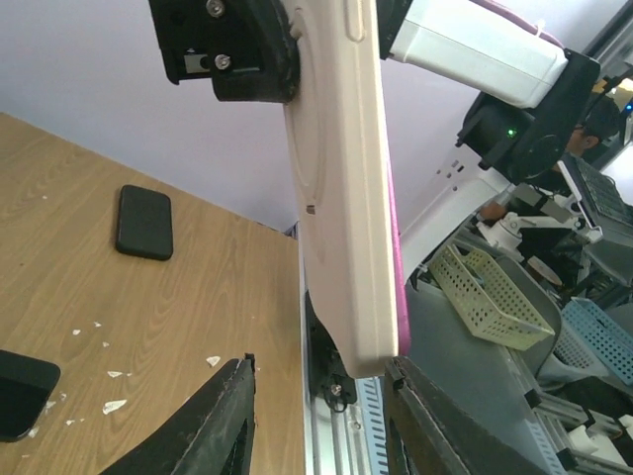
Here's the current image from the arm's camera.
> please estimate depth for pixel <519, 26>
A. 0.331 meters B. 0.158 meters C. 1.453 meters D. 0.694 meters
A. 0.331 meters
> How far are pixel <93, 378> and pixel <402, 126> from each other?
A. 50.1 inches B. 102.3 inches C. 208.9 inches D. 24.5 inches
D. 24.5 inches
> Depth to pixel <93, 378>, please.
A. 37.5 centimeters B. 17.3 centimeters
A. 37.5 centimeters
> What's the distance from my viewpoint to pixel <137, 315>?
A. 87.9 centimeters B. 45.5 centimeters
B. 45.5 centimeters
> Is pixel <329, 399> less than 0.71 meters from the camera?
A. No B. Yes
B. Yes
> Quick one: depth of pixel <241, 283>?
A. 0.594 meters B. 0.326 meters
A. 0.594 meters
